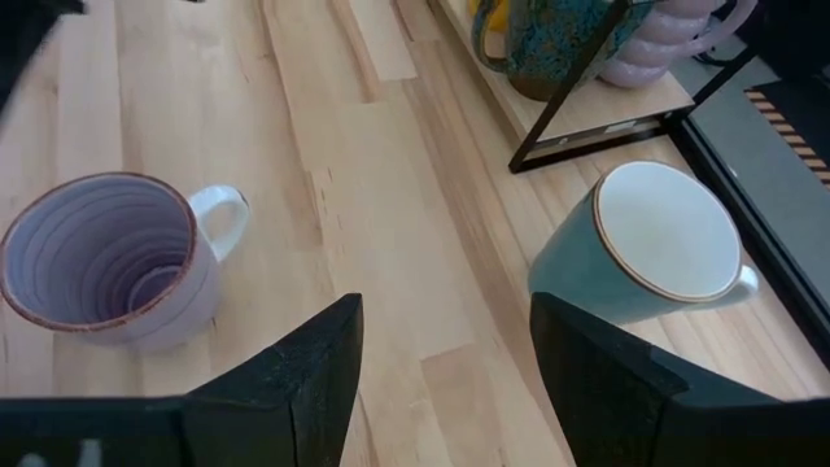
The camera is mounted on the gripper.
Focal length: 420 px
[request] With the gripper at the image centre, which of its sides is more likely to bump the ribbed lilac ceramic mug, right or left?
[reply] Left
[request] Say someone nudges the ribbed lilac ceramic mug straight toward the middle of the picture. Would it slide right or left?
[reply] Right
